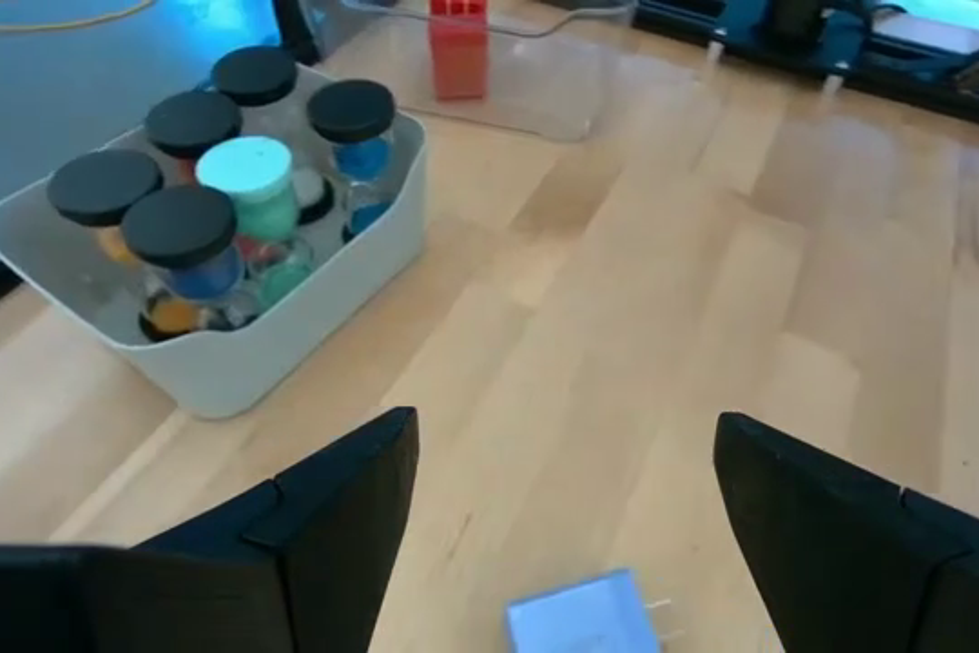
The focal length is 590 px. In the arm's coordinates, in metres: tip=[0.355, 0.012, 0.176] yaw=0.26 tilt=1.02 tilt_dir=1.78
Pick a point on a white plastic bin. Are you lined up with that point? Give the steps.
White plastic bin: pixel (216, 370)
Where the gripper would land if lowered straight down: (506, 627)
Offset right in the picture ≈ -0.137 m
Offset up in the picture ≈ 0.104 m
Picture right, in the arm's axes = (cos(yaw), sin(yaw)) = (cos(0.26), sin(0.26)) = (0.966, 0.257)
Picture up, in the arm's axes = (-sin(yaw), cos(yaw)) = (-0.257, 0.966)
Move = offset right * picture right + offset up * picture up = -0.137 * (0.966, 0.257) + 0.104 * (-0.257, 0.966) = (-0.159, 0.065) m
Target = tip + move = (0.355, 0.012) + (-0.159, 0.065) = (0.196, 0.077) m
Length of the move = sqrt((-0.159)^2 + 0.065^2) = 0.172 m
Lined up (within 0.02 m)? 0.172 >= 0.02, so no
